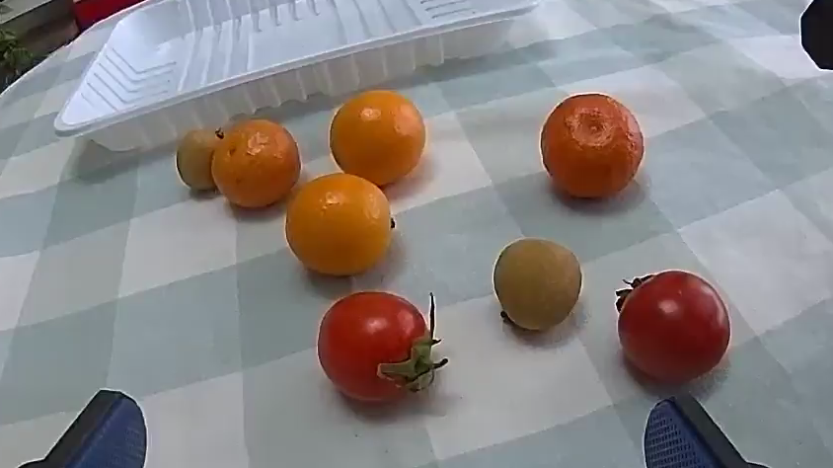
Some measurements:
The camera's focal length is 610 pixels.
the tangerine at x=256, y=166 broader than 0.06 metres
nope
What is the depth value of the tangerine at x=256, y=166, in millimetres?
267 millimetres
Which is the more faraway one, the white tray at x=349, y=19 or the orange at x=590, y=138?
the white tray
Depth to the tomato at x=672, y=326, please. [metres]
0.162 metres
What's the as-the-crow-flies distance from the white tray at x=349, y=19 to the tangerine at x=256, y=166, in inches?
8.4 inches
